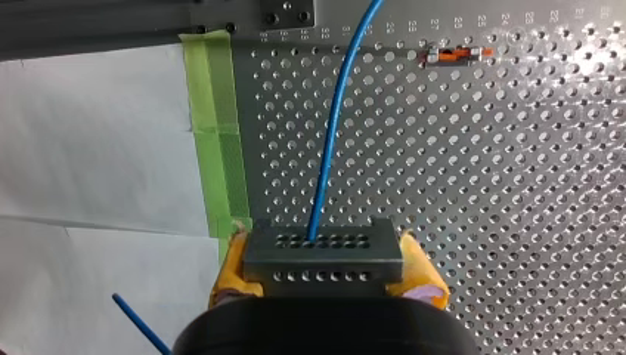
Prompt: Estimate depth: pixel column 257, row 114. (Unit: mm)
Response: 452 millimetres from the camera.

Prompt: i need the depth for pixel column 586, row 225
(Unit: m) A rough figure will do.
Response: About 0.43 metres.

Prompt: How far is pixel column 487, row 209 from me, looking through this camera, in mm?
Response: It's about 442 millimetres away.

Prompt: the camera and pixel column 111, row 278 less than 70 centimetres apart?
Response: yes

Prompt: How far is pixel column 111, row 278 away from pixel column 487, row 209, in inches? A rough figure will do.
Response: Roughly 18 inches.

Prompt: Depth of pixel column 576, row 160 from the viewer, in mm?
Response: About 415 millimetres.

